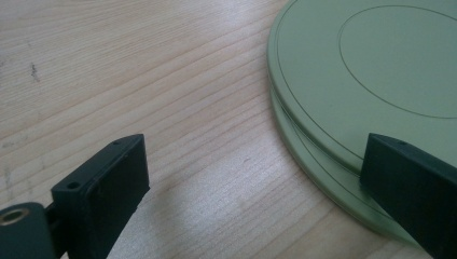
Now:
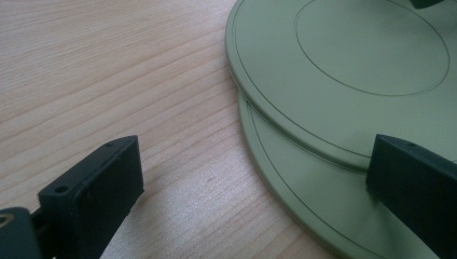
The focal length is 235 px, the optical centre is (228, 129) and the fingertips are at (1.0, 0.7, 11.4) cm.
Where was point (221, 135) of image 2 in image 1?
[255, 121]
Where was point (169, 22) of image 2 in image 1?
[200, 19]
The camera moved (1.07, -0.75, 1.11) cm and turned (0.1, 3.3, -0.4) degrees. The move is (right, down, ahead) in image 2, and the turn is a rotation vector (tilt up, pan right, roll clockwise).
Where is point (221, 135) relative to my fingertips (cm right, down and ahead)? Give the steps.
Match in image 1: (255, 121)
Lens distortion: small
Without the rotation = (255, 121) rotated by (-0.1, -3.3, 0.4) degrees = (241, 122)
Parallax in x = 241 - 221 = 20 px
Pixels from centre = 241 - 228 = 13 px
Depth = (focal length * move right - pixels from centre * move ahead) / parallax = (235 * 1.07 - 13 * 1.11) / 20 = (251.45 - 14.43) / 20 = 237.02 / 20 = 11.9 cm
Right of the camera = (x - centre x) * depth / focal length = (221 - 228) * 11.9 / 235 = -0.4 cm
Down from the camera = (y - centre y) * depth / focal length = (135 - 129) * 11.9 / 235 = 0.3 cm
From the fingertips = (right, down, depth) - fingertips = (-0.4, 0.3, 11.9) - (1.0, 0.7, 11.4) = (-1.4, -0.4, 0.5) cm
Between the fingers? maybe
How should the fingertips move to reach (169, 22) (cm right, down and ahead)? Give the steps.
Match in image 1: (200, 19)
Lens distortion: small
Without the rotation = (200, 19) rotated by (-0.1, -3.3, 0.4) degrees = (187, 18)
Parallax in x = 187 - 169 = 18 px
Pixels from centre = 187 - 228 = -41 px
Depth = (focal length * move right - pixels from centre * move ahead) / parallax = (235 * 1.07 - (-41) * 1.11) / 18 = (251.45 - (-45.51)) / 18 = 296.96 / 18 = 16.5 cm
Right of the camera = (x - centre x) * depth / focal length = (169 - 228) * 16.5 / 235 = -4.1 cm
Down from the camera = (y - centre y) * depth / focal length = (22 - 129) * 16.5 / 235 = -7.5 cm
From the fingertips = (right, down, depth) - fingertips = (-4.1, -7.5, 16.5) - (1.0, 0.7, 11.4) = (-5.1, -8.2, 5.1) cm
Between the fingers? no
